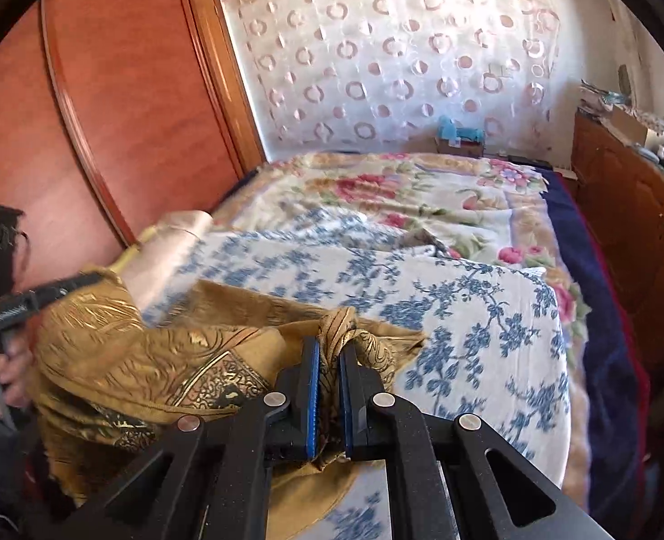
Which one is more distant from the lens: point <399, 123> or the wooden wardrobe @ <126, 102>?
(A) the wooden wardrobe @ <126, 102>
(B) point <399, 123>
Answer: B
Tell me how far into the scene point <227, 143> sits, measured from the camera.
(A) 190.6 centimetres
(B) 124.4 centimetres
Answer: B
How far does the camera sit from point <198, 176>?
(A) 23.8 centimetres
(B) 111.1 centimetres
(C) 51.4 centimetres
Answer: B
